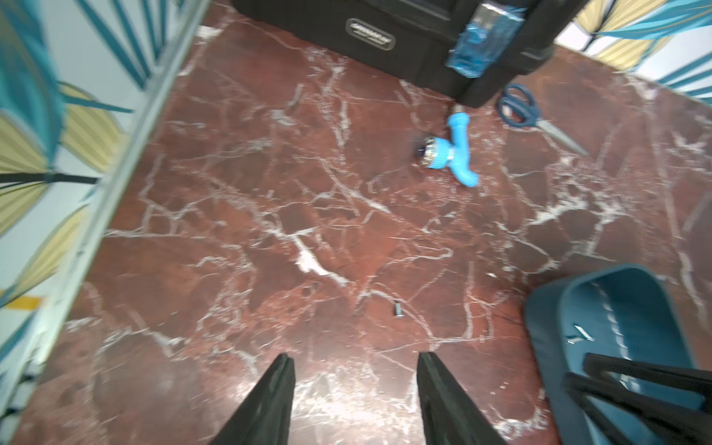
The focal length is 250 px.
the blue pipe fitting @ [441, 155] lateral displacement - 11.1 cm to the right
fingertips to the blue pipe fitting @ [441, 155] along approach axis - 26.2 cm
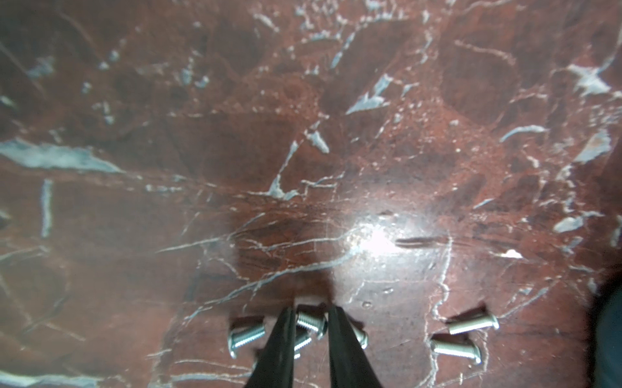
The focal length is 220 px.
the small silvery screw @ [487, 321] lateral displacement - 8.9 cm to the right
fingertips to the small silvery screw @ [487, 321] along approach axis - 0.9 cm
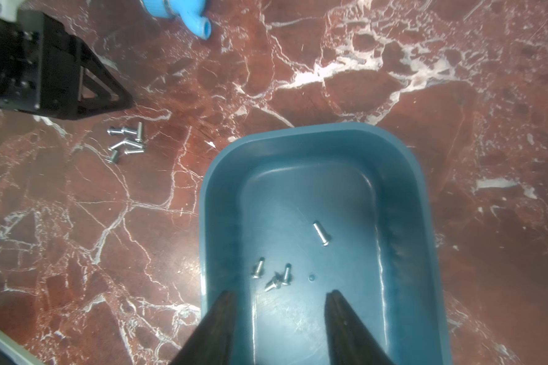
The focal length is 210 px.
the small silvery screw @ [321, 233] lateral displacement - 4.1 cm to the right
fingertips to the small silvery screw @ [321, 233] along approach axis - 10.2 cm
